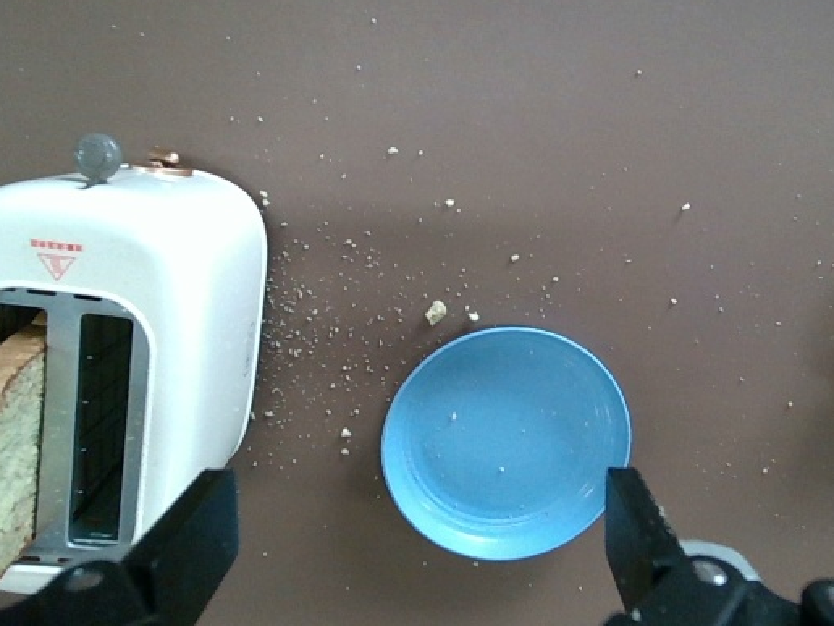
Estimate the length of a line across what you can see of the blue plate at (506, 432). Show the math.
True size ~ 19.4 cm
Edge pixels: (450, 549), (559, 337)
Size in pixels = sqrt((559 - 450)**2 + (549 - 337)**2) = 238 px
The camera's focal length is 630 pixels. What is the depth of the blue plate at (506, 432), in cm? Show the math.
Distance = focal length * true size / size in pixels = 630 * 19.4 / 238 = 51.4 cm
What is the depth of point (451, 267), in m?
0.486
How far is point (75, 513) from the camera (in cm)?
33.4
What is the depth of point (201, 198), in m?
0.376
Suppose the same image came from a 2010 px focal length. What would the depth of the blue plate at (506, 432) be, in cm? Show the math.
Distance = focal length * true size / size in pixels = 2010 * 19.4 / 238 = 163.8 cm
